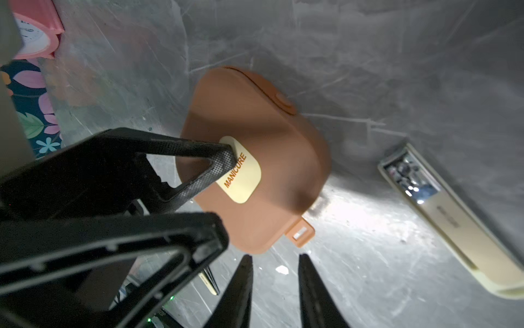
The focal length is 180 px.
How far to the side of the end effector does the bright glare at (354,216) lie?
=> 59 mm to the right
What's the vertical misalignment between the gripper heading and the brown case at (263,136), seen in the wrist cam?
=> 51 mm up
how far forward along the gripper's axis is the brown case at (263,136) relative to the finger tips
=> 44 mm
Give the depth of the bright glare at (354,216) relative to the camera.
=> 123 mm
